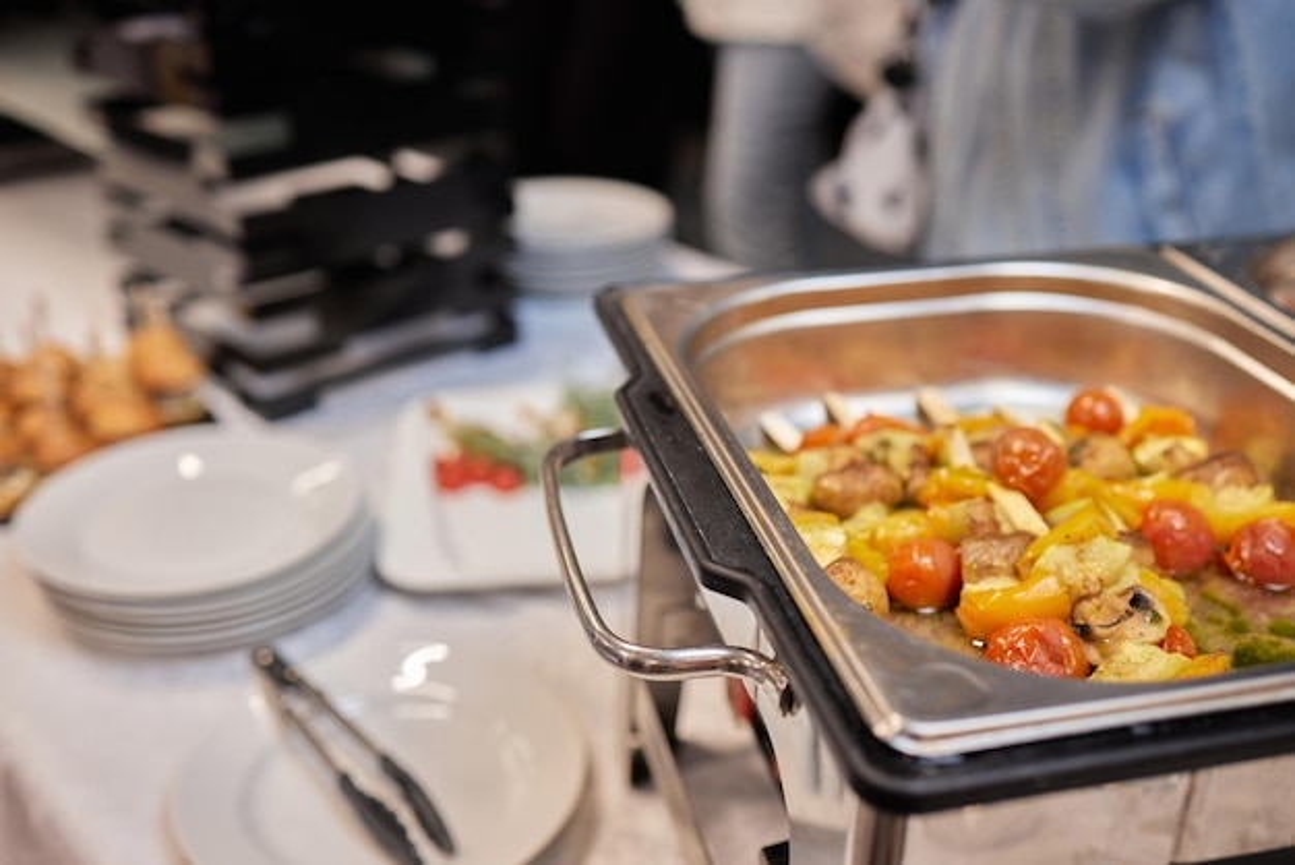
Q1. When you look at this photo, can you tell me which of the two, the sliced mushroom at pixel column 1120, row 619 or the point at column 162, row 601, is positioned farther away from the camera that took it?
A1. point at column 162, row 601

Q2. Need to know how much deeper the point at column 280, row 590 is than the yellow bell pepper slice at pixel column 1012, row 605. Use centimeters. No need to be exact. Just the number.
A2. 22

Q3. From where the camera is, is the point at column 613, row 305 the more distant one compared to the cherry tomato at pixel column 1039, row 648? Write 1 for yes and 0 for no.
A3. 1

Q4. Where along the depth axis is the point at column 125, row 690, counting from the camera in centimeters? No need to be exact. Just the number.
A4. 95

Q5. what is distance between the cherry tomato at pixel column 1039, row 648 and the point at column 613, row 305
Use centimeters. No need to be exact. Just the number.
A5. 27

